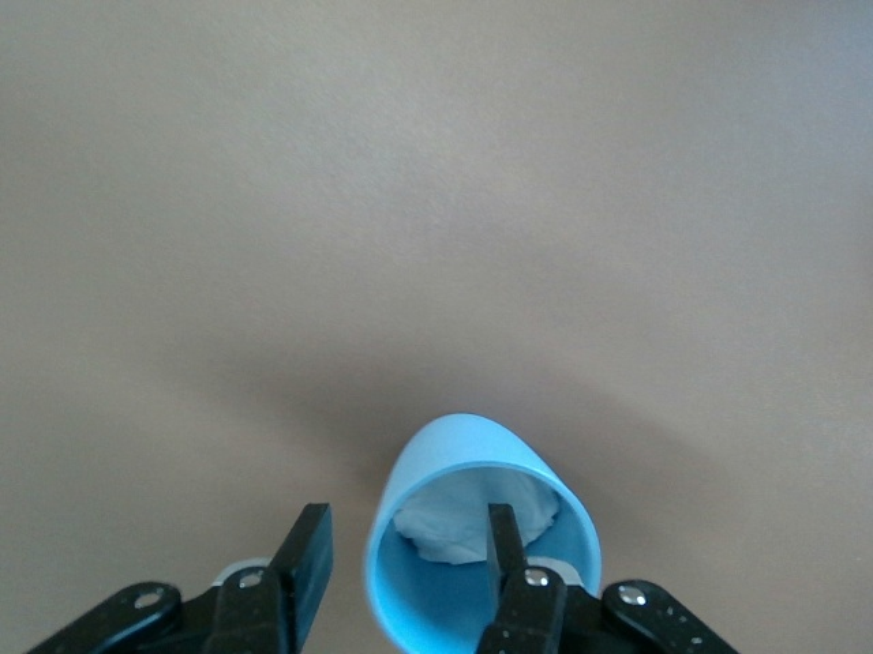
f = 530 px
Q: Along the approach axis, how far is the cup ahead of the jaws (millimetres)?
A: 49
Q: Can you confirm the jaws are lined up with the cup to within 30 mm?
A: No.
